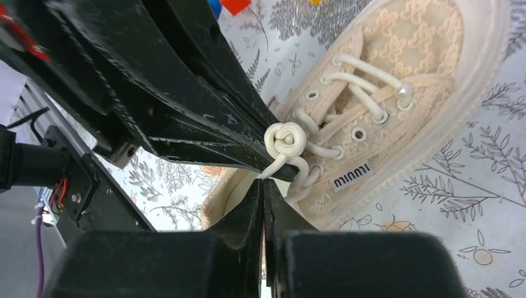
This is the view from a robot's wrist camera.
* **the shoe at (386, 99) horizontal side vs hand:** right
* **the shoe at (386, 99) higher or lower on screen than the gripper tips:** higher
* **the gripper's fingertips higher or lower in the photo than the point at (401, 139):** lower
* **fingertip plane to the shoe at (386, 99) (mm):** 39
